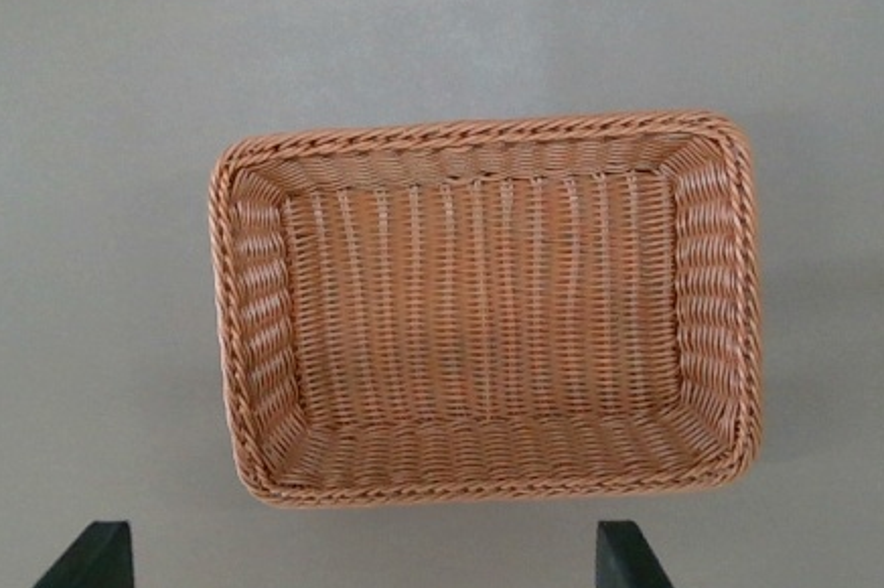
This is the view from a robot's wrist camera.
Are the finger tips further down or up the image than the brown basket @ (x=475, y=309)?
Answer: down
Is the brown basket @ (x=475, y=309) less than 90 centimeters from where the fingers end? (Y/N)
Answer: Y
